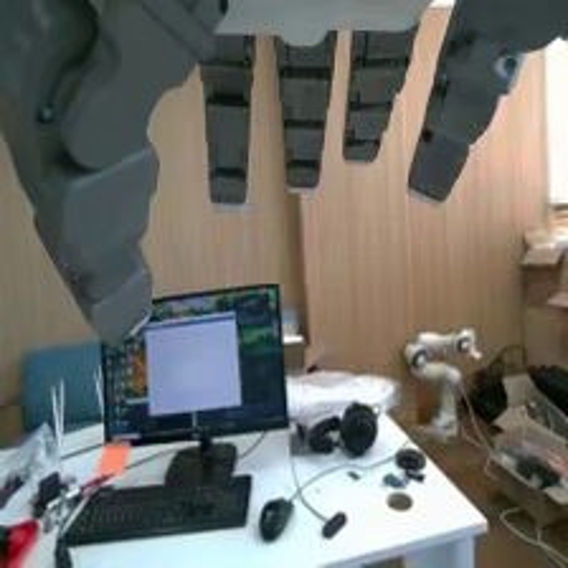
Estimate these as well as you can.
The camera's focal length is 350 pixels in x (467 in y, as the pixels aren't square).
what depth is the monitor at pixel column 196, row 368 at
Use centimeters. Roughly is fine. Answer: 102
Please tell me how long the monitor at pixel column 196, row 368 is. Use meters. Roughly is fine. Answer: 0.54
